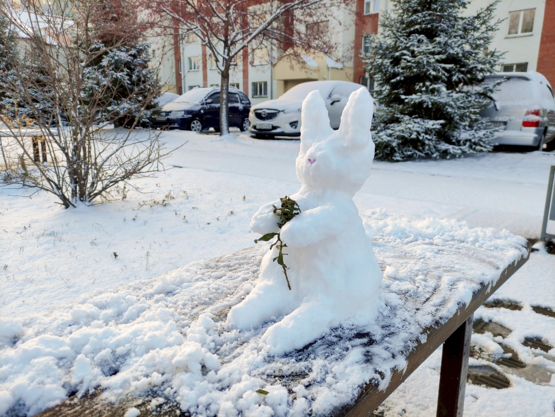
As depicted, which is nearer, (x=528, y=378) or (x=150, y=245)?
(x=528, y=378)

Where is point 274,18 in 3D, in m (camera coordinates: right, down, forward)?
(-0.08, -5.03, 10.96)

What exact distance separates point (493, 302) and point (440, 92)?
6466 millimetres

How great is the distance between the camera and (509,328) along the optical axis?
2.65 metres

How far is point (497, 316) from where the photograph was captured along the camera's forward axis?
2791 mm

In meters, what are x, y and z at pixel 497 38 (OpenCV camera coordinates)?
(10.09, -7.80, 19.02)

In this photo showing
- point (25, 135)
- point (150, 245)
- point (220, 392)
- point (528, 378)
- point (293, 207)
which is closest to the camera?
point (220, 392)

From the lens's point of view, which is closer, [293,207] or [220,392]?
[220,392]

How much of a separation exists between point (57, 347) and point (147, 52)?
13.6 meters

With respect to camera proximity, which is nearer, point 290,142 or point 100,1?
point 100,1

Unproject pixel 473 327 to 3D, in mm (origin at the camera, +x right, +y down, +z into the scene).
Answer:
(1268, 767, 2686)

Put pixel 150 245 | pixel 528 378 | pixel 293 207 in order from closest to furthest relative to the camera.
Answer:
pixel 293 207 < pixel 528 378 < pixel 150 245

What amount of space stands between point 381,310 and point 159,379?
32.0 inches

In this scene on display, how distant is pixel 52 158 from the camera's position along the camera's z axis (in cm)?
437

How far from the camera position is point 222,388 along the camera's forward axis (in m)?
1.09

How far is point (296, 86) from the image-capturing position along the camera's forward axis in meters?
12.9

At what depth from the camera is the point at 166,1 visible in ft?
35.1

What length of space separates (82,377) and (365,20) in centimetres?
2433

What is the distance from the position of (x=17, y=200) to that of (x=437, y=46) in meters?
7.85

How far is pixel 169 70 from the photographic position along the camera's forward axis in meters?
28.0

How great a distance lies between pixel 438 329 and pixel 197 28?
11581mm

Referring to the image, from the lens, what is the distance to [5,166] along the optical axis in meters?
4.90

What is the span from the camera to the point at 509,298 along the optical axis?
302 cm
